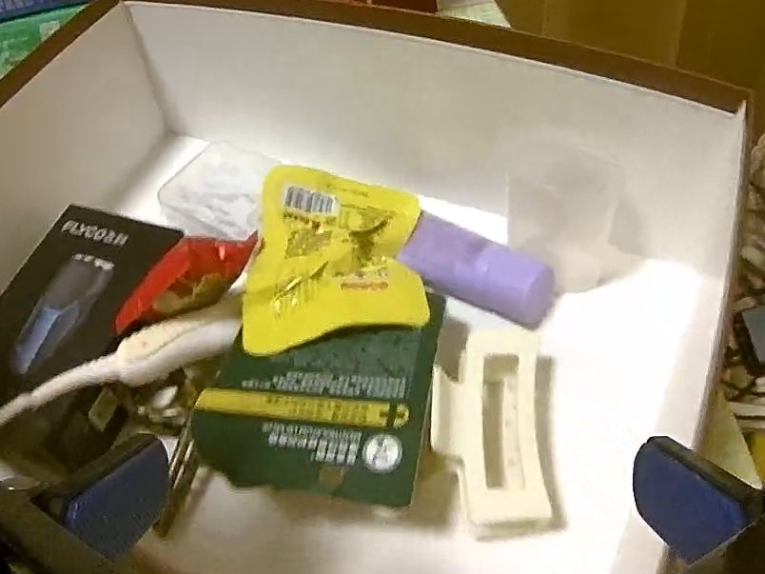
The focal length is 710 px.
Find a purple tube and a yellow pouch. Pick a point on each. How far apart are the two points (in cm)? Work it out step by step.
Purple tube: pixel (480, 268), depth ≈ 33.4 cm
Yellow pouch: pixel (336, 268), depth ≈ 32.3 cm
Offset in the image plane ≈ 6.7 cm
Depth offset = 33.4 − 32.3 = 1.1 cm
Distance = √(offset in the image plane² + depth offset²) = √(6.7² + 1.1²) = 6.8 cm
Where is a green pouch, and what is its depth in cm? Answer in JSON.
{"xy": [328, 412], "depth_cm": 27.4}
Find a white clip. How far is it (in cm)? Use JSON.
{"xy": [503, 451], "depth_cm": 27.5}
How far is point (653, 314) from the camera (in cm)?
33.8
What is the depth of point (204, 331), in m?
0.311
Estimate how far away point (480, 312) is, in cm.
34.9
